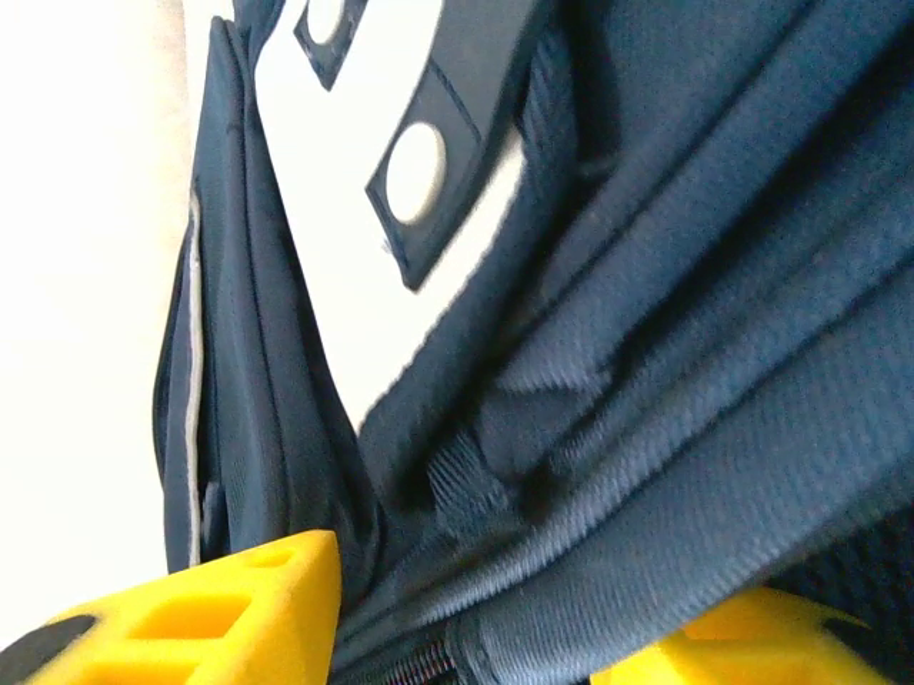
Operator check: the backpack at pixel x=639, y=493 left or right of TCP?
right

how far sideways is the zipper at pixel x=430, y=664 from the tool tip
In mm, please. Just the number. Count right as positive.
-4

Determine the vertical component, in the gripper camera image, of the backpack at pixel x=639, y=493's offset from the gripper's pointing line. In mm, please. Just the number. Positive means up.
+31

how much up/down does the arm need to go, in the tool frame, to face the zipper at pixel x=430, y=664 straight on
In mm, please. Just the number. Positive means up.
-6

